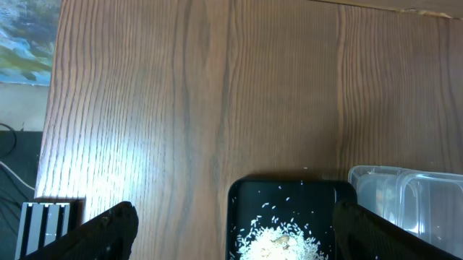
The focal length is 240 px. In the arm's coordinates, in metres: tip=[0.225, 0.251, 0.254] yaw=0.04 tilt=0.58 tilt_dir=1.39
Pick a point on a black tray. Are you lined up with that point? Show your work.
Black tray: at (314, 196)
Where the gripper would land: (207, 171)
Error right in the picture ~ 0.169 m
Error up in the picture ~ -0.038 m
Picture right, in the arm's axes = (cos(yaw), sin(yaw)) = (cos(0.04), sin(0.04)) = (0.999, 0.040)
Picture up, in the arm's axes = (-sin(yaw), cos(yaw)) = (-0.040, 0.999)
Move = error right * picture right + error up * picture up = 0.169 * (0.999, 0.040) + (-0.038) * (-0.040, 0.999) = (0.170, -0.031) m
Target = tip + move = (0.225, 0.251) + (0.170, -0.031) = (0.395, 0.220) m
Length of the move = sqrt(0.170**2 + (-0.031)**2) = 0.173 m
Lined up (within 0.02 m)? 0.173 >= 0.02, so no
